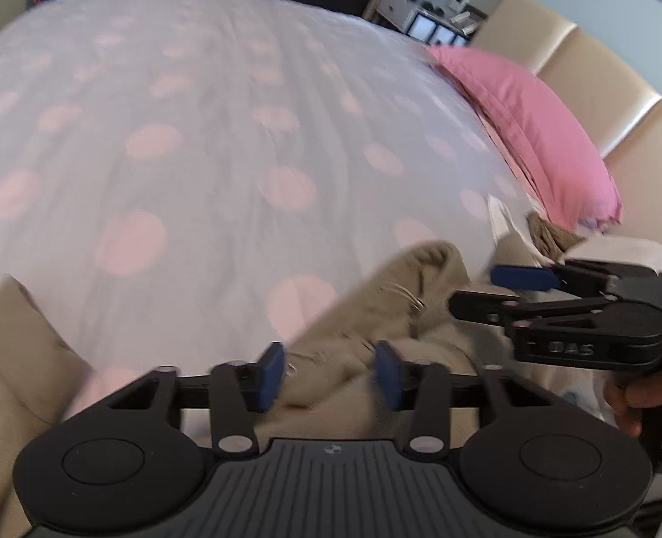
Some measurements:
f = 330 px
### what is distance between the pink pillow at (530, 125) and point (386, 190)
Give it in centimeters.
60.5 cm.

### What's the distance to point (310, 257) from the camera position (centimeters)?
31.8 cm.

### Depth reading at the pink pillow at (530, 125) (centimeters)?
69.0 cm.

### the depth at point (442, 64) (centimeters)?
87.1 cm.

